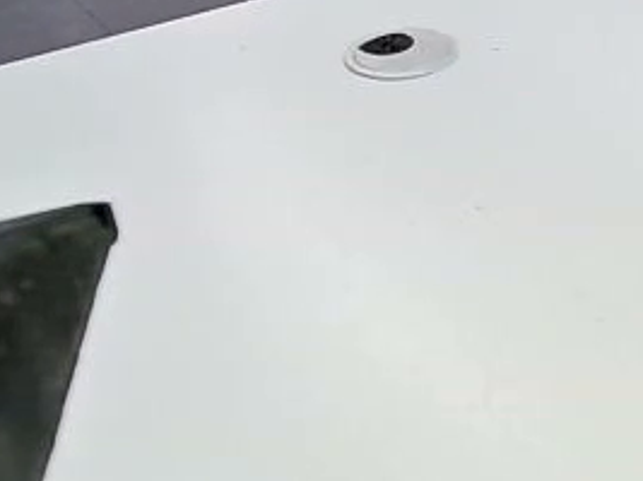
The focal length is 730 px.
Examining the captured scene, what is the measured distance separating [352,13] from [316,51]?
0.162 ft

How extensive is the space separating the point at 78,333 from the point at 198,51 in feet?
1.148

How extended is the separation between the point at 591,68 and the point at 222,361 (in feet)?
0.759

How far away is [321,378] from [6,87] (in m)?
0.290

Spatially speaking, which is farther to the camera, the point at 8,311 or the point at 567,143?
the point at 567,143

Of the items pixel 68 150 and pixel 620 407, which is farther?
pixel 68 150

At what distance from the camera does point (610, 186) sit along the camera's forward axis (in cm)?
27.2

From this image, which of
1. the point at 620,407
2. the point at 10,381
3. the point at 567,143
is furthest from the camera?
the point at 567,143

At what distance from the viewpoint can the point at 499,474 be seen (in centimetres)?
18.7

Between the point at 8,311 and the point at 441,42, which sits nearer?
the point at 8,311

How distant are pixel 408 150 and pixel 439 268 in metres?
0.079

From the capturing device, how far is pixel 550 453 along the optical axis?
18.9 cm

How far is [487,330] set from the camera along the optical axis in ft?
0.736

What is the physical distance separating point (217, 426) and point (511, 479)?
82 millimetres

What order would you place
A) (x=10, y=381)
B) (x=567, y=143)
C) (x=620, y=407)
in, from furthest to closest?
(x=567, y=143), (x=620, y=407), (x=10, y=381)

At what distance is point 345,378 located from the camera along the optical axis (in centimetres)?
21.9

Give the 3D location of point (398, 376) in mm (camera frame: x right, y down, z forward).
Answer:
(23, 40, 217)

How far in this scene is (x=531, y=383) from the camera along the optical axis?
20.7cm

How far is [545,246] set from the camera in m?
0.250

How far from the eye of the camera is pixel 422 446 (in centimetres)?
19.8

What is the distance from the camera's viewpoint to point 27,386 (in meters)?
0.080

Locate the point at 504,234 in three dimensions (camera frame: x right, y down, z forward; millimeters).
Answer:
(67, -2, 260)

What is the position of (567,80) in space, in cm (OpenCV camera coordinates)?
(11.8, -7.7, 33.9)
